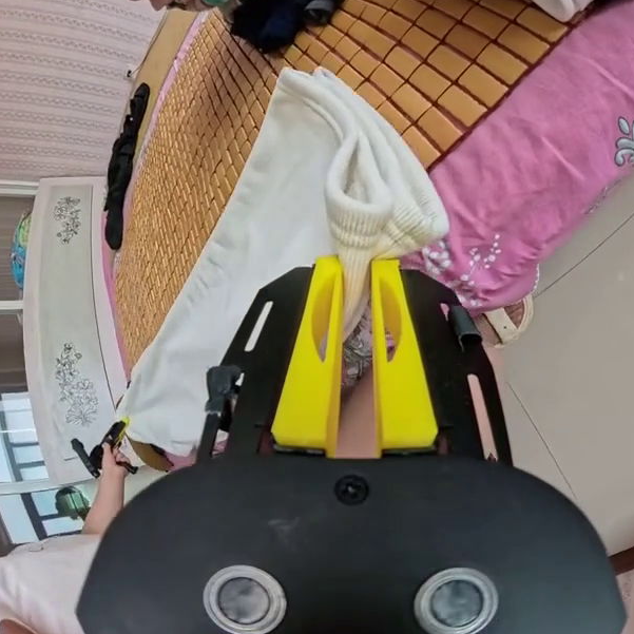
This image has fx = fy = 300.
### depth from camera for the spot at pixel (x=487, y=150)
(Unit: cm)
About 20.9 cm from the camera.

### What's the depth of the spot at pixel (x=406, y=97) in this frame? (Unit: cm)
That's 25.0 cm.

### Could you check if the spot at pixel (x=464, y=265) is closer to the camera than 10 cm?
no

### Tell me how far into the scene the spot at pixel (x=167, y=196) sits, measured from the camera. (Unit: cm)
It's roughly 82.5 cm from the lens.

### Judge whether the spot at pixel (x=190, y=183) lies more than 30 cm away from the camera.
yes

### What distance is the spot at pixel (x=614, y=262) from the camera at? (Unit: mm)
Its depth is about 539 mm.

